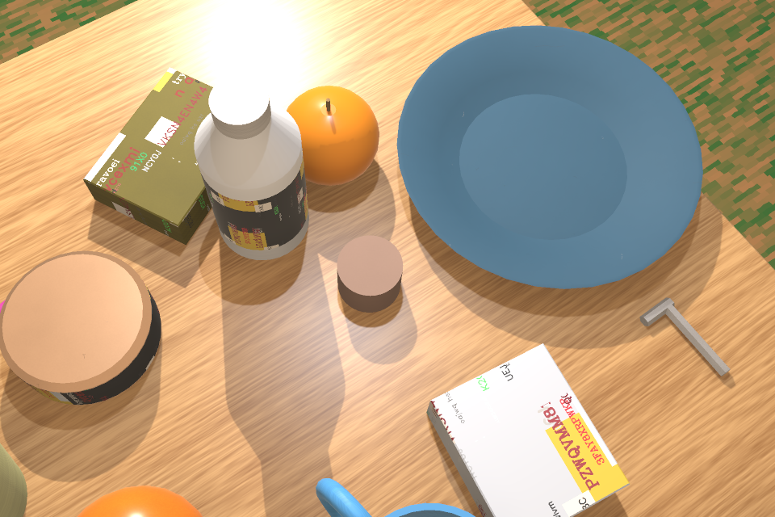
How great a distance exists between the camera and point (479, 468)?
0.447 metres

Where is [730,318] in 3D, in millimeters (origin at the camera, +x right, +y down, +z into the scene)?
(214, 38, 520)

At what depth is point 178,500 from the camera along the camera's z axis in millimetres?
414

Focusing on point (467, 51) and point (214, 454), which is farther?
point (467, 51)

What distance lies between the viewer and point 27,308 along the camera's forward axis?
0.468 metres

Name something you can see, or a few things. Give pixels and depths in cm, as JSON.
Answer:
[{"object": "cylinder", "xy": [369, 273], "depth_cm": 49.3}, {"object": "box", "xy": [525, 441], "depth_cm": 45.4}]

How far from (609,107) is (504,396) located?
0.229 meters

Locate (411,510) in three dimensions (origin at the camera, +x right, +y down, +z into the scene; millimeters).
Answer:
(10, 111, 367)

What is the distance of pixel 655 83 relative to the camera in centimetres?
56.4

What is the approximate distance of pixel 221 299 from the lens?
0.512m

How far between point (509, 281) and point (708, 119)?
98.3 cm

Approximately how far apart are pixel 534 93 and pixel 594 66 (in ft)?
0.146

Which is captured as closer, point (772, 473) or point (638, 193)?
point (772, 473)

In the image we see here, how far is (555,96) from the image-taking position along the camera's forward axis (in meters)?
0.580

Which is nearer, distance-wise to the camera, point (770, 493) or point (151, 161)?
point (770, 493)

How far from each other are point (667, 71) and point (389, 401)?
1101 millimetres

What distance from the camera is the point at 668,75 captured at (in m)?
1.399

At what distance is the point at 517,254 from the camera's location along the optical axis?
0.520 meters
